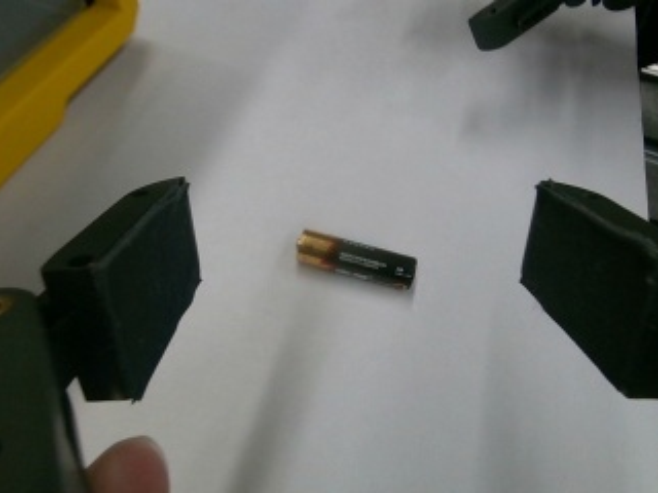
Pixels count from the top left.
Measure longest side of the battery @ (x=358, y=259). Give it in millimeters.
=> Approximately 49 mm.
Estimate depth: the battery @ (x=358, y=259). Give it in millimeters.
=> Approximately 179 mm.
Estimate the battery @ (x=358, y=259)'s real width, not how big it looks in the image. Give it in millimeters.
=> Approximately 13 mm.
